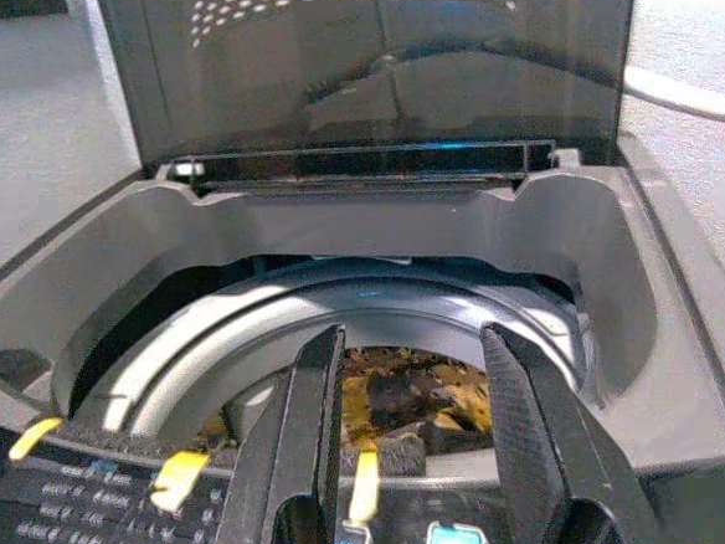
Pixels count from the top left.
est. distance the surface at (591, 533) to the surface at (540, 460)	0.4 inches.
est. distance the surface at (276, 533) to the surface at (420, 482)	4.6 inches.
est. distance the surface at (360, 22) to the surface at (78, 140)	15.3 inches.
